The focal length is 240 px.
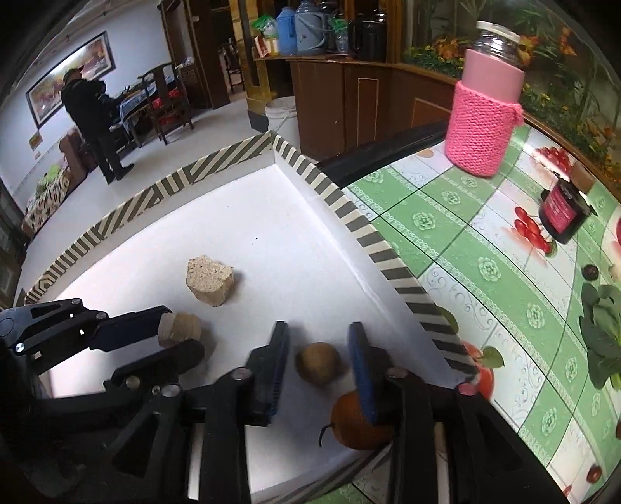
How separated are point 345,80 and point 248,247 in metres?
1.189

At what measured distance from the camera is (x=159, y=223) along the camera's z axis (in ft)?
0.566

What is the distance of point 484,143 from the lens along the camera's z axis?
0.181m

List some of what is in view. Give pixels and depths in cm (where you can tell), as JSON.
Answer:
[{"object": "dark stem", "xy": [322, 432], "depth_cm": 10.0}, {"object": "round brown fruit", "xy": [319, 362], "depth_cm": 11.1}, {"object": "green patterned tablecloth", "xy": [485, 279], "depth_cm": 14.8}, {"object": "pink label", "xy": [564, 211]}, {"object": "white tray", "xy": [271, 217], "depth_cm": 17.2}, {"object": "pink knitted sleeve", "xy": [485, 116], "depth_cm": 15.6}]

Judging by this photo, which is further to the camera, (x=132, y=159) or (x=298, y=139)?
(x=132, y=159)

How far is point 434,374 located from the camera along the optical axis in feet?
0.362

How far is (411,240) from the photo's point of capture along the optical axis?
0.563ft

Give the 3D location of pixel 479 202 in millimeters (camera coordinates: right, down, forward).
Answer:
(164, -65, 194)

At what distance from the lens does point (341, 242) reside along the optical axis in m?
0.153

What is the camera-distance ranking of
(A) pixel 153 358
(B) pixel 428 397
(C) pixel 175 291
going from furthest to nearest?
(C) pixel 175 291
(A) pixel 153 358
(B) pixel 428 397

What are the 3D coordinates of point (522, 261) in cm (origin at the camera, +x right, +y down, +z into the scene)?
(18.1, -0.5, 15.3)

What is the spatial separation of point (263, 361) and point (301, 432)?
0.051 m

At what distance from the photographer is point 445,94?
721 millimetres

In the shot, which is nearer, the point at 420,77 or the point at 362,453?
the point at 362,453

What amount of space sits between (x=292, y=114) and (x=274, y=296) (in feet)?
5.304

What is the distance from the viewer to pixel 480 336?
12.6 cm

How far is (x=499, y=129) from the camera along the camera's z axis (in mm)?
158

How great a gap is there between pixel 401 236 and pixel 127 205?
8.70 inches
